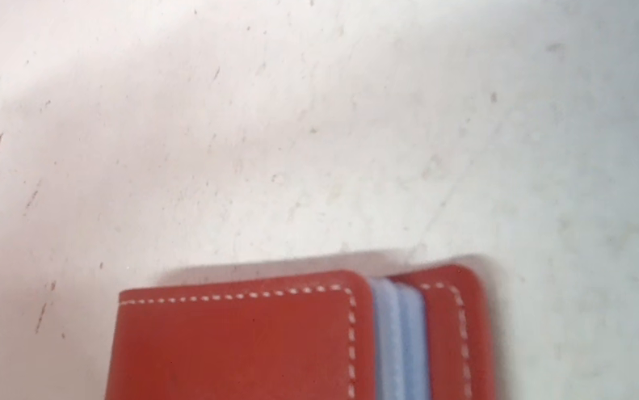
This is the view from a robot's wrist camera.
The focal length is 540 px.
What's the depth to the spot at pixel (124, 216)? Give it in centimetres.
~16.4 cm
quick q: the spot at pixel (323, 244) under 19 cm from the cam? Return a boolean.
true
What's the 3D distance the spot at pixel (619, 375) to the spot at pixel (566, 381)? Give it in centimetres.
~0.7 cm
